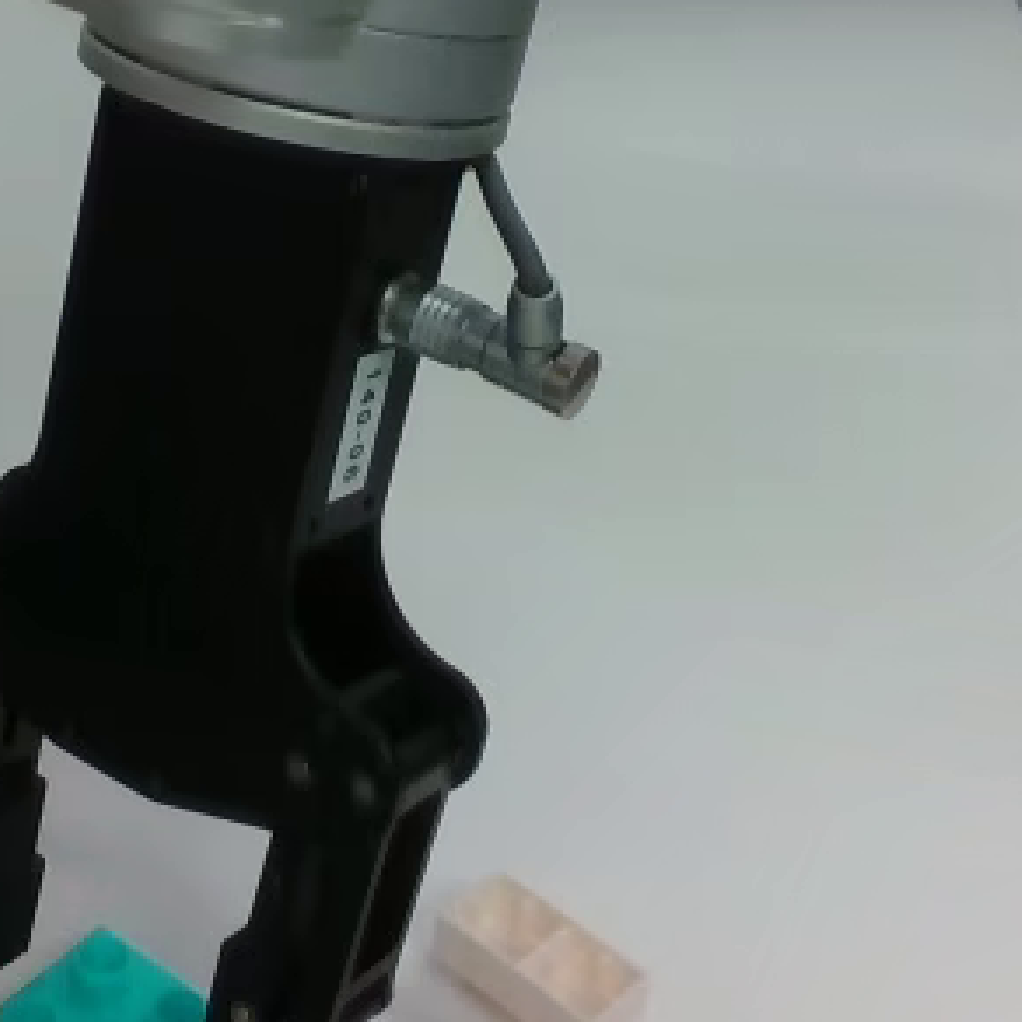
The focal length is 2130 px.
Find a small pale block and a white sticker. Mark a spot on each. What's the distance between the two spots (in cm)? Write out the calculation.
Small pale block: at (512, 946), depth ≈ 33.7 cm
White sticker: at (365, 411), depth ≈ 24.5 cm
Difference in the image plane ≈ 9.2 cm
Depth difference = 33.7 − 24.5 = 9.2 cm
Distance = √(difference in the image plane² + depth difference²) = √(9.2² + 9.2²) = 13.0 cm
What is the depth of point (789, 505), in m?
0.47
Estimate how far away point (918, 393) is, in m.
0.51
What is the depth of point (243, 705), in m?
0.25
